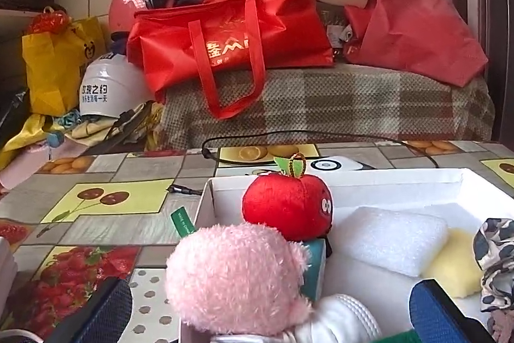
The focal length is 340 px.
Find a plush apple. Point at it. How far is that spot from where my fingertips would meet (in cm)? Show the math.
Where the fingertips would meet: at (270, 278), depth: about 13.1 cm
Plush apple: at (294, 201), depth: about 22.4 cm
Forward = object depth - fingertip depth = 22.4 - 13.1 = 9.3 cm
Right of the fingertips: about 1.6 cm
Down from the fingertips: about -2.7 cm
Straight-line distance = sqrt(forward^2 + right^2 + down^2) = sqrt(9.3^2 + 1.6^2 + (-2.7)^2) = 9.8 cm
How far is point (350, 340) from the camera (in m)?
0.15
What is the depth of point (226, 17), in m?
0.58
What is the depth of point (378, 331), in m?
0.16
